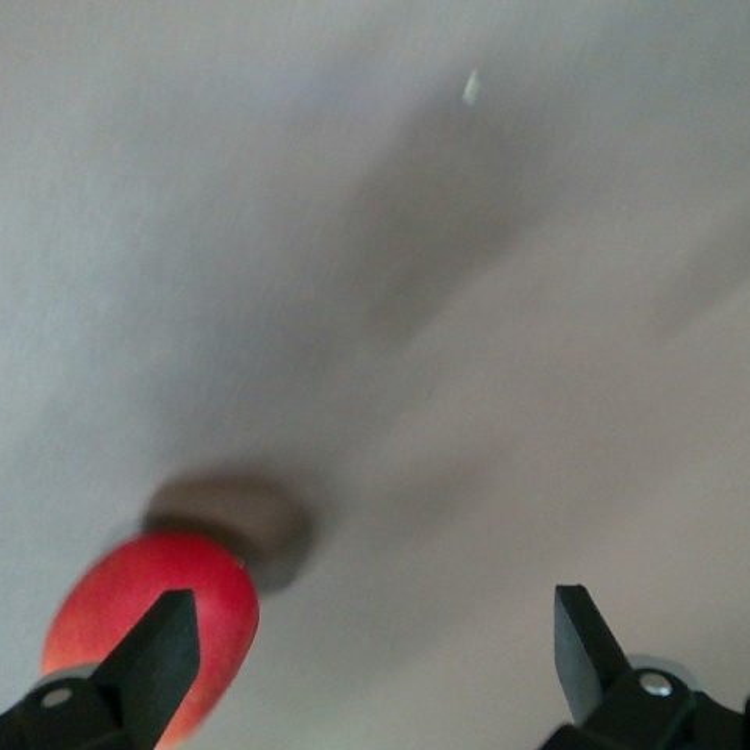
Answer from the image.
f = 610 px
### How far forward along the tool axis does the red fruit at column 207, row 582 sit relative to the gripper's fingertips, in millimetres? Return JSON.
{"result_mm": 65}

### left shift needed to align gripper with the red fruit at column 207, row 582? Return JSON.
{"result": true}

